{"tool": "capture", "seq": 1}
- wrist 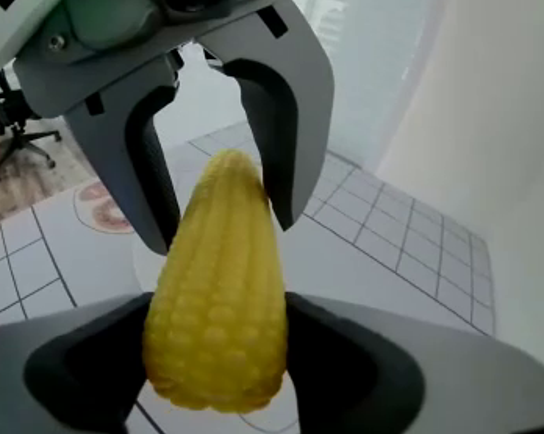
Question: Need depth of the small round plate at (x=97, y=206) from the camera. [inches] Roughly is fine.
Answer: Roughly 10 in.

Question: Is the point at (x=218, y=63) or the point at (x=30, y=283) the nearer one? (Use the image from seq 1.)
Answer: The point at (x=218, y=63).

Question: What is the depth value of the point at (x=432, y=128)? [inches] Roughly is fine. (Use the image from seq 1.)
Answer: Roughly 15 in.

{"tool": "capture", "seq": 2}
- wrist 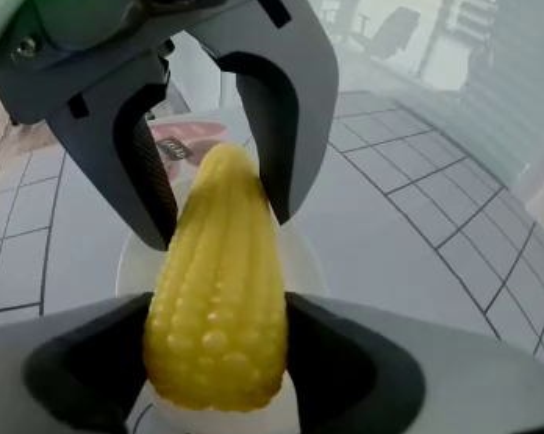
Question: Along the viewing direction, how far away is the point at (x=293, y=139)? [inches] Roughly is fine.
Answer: Roughly 4 in.

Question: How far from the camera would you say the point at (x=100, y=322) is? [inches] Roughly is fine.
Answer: Roughly 2 in.

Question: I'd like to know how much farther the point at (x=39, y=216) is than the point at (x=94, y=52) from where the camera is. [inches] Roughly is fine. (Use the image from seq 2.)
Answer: Roughly 3 in.

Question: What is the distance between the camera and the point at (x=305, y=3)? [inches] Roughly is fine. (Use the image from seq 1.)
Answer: Roughly 14 in.

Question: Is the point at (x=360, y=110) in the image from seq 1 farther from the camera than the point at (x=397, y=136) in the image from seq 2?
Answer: Yep.

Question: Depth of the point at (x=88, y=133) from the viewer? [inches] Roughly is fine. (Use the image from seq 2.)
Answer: Roughly 3 in.

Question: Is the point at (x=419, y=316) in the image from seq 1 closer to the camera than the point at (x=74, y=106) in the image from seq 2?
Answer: Nope.

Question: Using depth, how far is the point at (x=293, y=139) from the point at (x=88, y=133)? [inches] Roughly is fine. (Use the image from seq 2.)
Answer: Roughly 4 in.

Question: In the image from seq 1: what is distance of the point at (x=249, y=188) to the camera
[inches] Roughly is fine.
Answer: Roughly 4 in.

